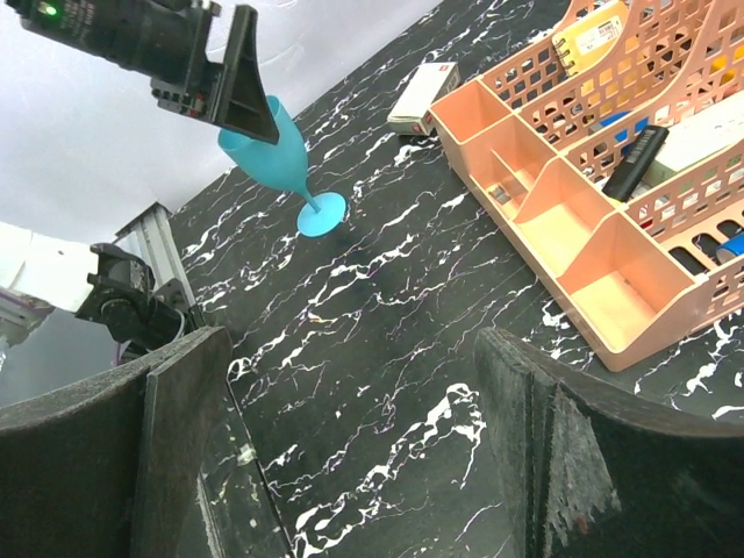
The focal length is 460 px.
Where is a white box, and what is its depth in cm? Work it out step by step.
Position in the image: (435, 78)
Edges: (404, 134), (444, 63)
Span in the image = sqrt((444 - 404)**2 + (134 - 63)**2) = 81 px
Physical span ~ 11.5 cm
Distance from the camera = focal length * physical span / span in the image = 460 * 11.5 / 81 = 65.3 cm
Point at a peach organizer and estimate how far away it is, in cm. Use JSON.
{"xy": [631, 270], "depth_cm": 38.6}
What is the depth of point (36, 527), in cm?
6.5
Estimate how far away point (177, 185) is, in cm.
80.9
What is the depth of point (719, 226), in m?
0.402
